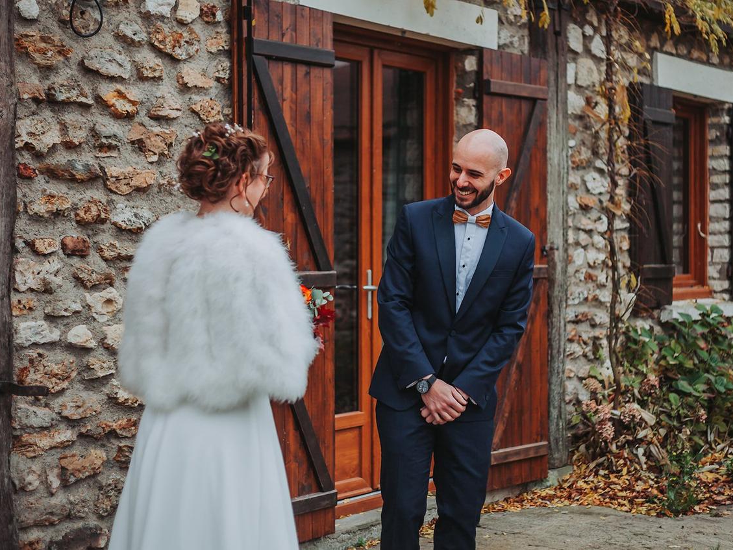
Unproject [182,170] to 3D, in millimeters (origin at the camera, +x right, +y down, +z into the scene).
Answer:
(-525, -298, 2735)

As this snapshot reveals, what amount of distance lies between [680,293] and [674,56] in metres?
1.87

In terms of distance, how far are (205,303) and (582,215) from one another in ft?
14.0

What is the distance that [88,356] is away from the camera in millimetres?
3802

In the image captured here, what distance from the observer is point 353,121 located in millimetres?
5304

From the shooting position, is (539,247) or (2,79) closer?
(2,79)

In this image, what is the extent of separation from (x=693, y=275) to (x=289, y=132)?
4845 millimetres

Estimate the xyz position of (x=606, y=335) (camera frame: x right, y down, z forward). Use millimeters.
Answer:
(1661, 418, 6662)

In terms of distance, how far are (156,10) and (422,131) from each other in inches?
80.1

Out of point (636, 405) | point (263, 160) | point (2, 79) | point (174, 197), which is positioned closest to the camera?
point (263, 160)

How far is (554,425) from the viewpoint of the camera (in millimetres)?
6175

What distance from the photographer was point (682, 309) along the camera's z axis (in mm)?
7385

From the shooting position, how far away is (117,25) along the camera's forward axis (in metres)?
3.91

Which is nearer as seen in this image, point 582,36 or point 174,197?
point 174,197

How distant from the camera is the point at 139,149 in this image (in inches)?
157

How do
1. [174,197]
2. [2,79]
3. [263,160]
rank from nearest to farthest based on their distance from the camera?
[263,160] → [2,79] → [174,197]

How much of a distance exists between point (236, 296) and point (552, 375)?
393cm

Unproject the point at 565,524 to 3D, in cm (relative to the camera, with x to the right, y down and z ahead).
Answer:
(110, 137, 531)

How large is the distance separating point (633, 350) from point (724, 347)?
0.94 meters

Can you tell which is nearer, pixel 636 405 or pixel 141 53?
pixel 141 53

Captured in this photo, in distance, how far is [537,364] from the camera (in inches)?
233

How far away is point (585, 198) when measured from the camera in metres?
6.41

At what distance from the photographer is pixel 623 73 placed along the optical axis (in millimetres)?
6850
